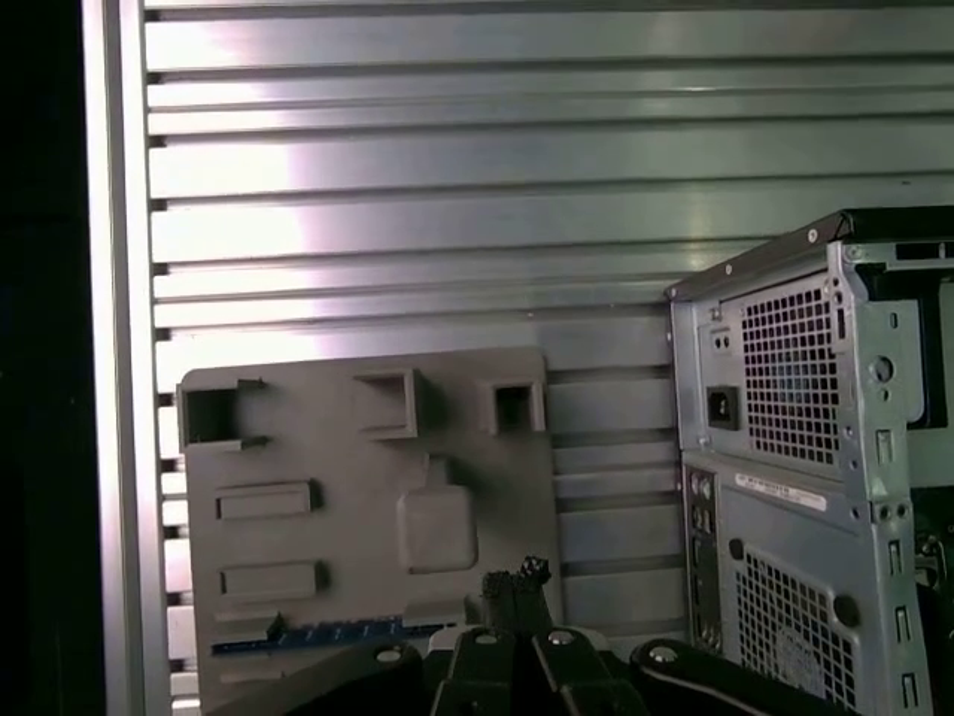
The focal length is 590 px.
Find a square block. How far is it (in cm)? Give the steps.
Pixel: (436, 530)
Opposite edges: (432, 488), (441, 571)
Size in pixels = √((441 - 432)² + (571 - 488)²) = 83 px
Actual size ≈ 3.0 cm
Depth = focal length · actual size / size in pixels = 590 · 3.0 / 83 = 21.3 cm
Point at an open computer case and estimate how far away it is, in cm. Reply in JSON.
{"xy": [805, 476], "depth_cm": 24.5}
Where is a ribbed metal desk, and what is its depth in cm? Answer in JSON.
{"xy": [449, 196], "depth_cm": 36.8}
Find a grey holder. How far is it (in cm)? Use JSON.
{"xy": [342, 464], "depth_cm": 35.1}
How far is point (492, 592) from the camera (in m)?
0.158
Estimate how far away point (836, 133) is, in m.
0.386
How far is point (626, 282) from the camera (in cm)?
37.2
